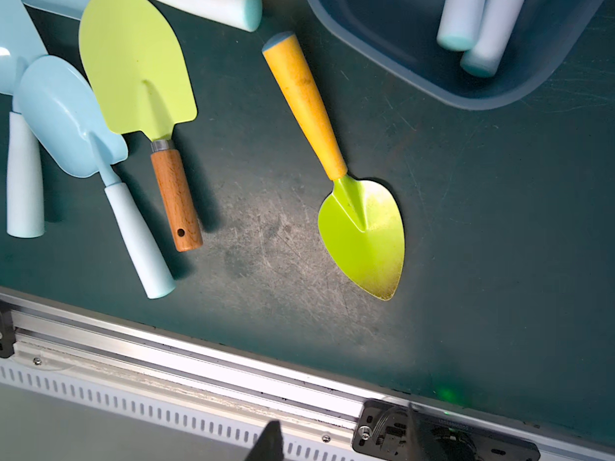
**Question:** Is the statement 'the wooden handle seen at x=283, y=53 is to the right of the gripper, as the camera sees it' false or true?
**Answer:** false

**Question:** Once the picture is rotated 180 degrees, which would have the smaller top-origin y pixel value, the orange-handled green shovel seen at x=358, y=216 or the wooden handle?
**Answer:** the orange-handled green shovel

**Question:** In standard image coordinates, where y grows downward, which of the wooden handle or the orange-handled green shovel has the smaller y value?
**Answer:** the wooden handle

